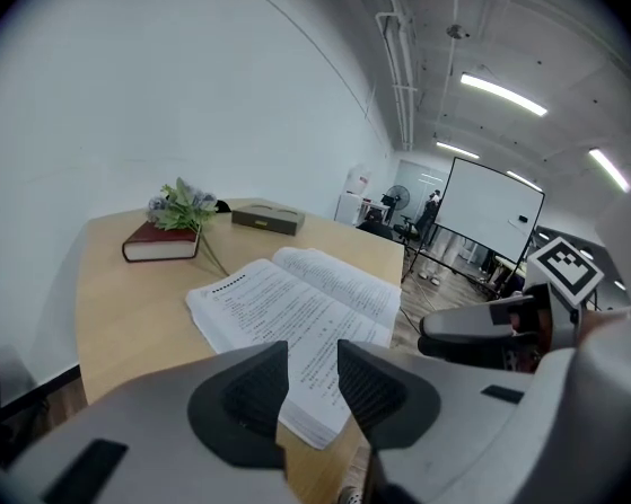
### Can you see whether the book @ column 296, row 306 or pixel column 247, row 219 is farther from the camera? (Use NOT_FOUND if it's out of view.)
Pixel column 247, row 219 is further.

